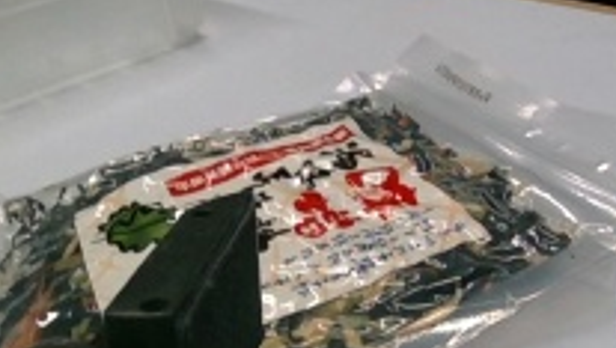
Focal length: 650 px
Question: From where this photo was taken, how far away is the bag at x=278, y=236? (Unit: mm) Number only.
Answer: 217

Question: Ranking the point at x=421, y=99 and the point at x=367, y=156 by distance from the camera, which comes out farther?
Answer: point at x=421, y=99

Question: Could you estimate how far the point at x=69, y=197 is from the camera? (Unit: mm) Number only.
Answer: 259

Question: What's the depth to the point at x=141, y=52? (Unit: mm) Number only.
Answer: 416

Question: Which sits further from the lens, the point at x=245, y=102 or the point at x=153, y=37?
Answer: point at x=153, y=37

